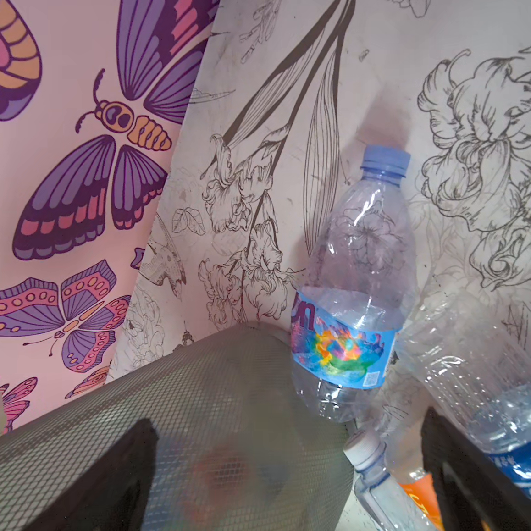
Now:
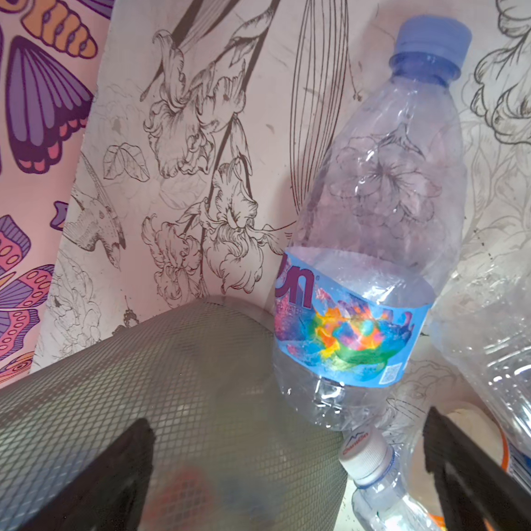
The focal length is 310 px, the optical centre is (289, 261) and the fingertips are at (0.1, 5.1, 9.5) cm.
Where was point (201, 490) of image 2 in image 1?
[240, 457]
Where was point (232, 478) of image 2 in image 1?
[261, 451]
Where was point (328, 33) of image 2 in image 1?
[326, 141]
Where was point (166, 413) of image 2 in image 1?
[215, 406]
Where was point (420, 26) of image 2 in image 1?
[375, 151]
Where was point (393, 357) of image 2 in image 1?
[371, 366]
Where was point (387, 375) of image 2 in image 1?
[369, 380]
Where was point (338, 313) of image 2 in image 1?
[330, 334]
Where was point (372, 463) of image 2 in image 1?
[366, 453]
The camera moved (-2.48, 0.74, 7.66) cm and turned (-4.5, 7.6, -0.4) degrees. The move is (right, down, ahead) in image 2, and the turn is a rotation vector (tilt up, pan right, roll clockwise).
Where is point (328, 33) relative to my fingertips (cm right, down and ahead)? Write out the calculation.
Same point in image 1: (326, 141)
Lens distortion: small
With the camera's turn undone = (326, 141) rotated by (4.5, -7.6, 0.4) degrees = (286, 113)
Parallax in y = 113 - 33 = 80 px
Pixels from centre = 113 - 261 = -148 px
Depth = (focal length * move down - pixels from centre * move ahead) / parallax = (310 * 0.74 - (-148) * 7.66) / 80 = (229.4 - (-1133.68)) / 80 = 1363.08 / 80 = 17.0 cm
Right of the camera: about 2.2 cm
Down from the camera: about -11.6 cm
Offset = (right, down, depth) - fingertips = (2.2, -11.6, 17.0) - (0.1, 5.1, 9.5) = (2.1, -16.7, 7.5) cm
Between the fingers? no
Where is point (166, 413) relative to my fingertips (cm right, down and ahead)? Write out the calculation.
Same point in image 1: (215, 406)
Lens distortion: small, but non-square pixels can throw off triangulation
Depth: about 15.3 cm
Right of the camera: about -6.1 cm
Down from the camera: about 7.0 cm
Offset = (right, down, depth) - fingertips = (-6.1, 7.0, 15.3) - (0.1, 5.1, 9.5) = (-6.2, 1.9, 5.8) cm
Between the fingers? no
